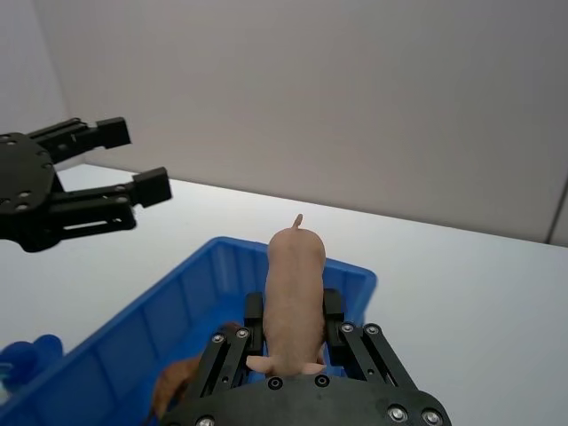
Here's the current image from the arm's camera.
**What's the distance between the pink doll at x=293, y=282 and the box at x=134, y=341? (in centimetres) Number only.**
20.3

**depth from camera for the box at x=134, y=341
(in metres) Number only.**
0.292

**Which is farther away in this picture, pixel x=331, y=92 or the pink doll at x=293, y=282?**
pixel x=331, y=92

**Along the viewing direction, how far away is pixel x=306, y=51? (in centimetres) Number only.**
50.4

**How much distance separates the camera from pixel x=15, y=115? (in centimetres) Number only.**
69.4

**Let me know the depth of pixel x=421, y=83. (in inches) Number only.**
18.0

